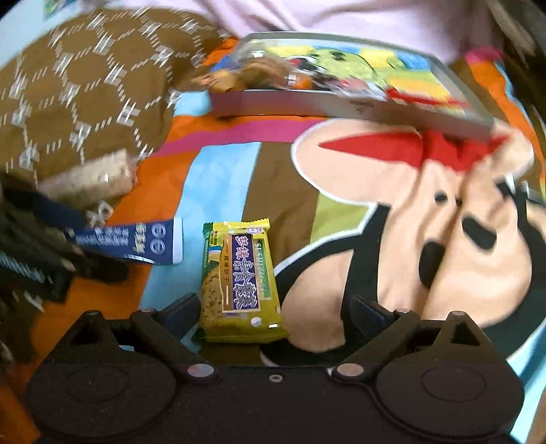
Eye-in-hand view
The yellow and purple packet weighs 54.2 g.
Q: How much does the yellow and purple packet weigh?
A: 54.2 g
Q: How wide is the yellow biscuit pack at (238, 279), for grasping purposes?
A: Roughly 4.7 cm
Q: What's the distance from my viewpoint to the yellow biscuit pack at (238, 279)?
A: Roughly 15.5 cm
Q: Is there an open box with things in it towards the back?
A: Yes, there is an open box holding assorted items towards the back.
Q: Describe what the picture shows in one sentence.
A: A black gripper is over a colourful cartoon-print fabric with a small yellow and purple packet on it, a blue packet to the left and a box of assorted items behind.
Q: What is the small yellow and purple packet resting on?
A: It is resting on the colourful cartoon-print fabric.
